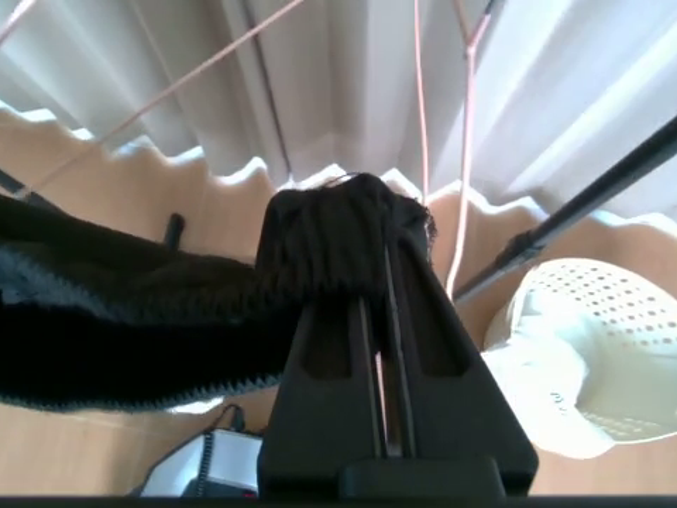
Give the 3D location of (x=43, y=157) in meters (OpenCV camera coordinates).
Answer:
(-0.961, -0.315, 1.464)

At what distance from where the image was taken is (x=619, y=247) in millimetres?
1375

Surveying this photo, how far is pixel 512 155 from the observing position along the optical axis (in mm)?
1116

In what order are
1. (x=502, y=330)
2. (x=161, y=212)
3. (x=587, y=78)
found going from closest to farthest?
(x=587, y=78)
(x=502, y=330)
(x=161, y=212)

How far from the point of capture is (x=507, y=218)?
1.40m

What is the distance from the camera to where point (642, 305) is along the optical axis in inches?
42.42

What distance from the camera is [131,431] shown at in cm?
122.8

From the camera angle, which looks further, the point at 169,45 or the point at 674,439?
the point at 674,439

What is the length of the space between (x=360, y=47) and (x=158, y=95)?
54.2 cm

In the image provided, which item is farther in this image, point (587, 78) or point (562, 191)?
point (562, 191)

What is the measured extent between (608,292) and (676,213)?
37.9cm

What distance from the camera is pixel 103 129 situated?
4.251ft

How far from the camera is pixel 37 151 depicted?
4.825 feet

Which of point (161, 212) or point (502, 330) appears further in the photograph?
point (161, 212)

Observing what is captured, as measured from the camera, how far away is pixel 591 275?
3.561ft

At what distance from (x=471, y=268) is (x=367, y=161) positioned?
45.2 centimetres

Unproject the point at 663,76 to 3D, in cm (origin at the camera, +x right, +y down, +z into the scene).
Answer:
(55.9, -30.4, 78.1)

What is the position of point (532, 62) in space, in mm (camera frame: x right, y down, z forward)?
(356, -351, 835)

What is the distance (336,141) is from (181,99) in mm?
384

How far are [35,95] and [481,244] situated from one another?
1.30 meters

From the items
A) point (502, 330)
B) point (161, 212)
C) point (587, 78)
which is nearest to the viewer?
point (587, 78)

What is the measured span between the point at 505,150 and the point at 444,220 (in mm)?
327

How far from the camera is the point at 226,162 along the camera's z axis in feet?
4.33
